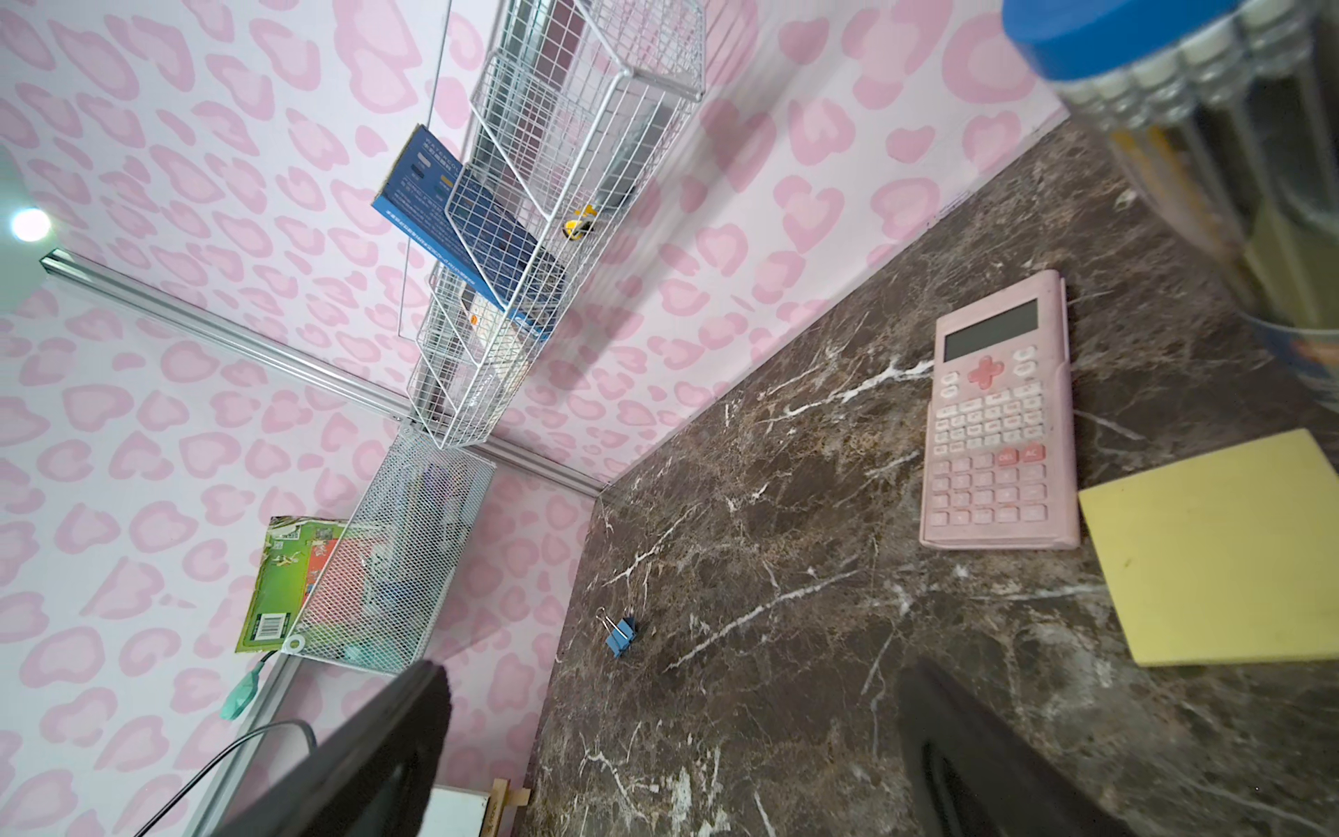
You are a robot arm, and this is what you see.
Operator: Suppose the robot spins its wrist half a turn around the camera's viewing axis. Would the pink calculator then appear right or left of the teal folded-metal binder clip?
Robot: Left.
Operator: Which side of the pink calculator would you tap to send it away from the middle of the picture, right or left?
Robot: Left.
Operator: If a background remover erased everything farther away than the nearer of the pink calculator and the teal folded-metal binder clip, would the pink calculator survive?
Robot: Yes.
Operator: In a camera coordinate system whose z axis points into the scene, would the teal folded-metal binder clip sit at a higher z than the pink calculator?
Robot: Yes.
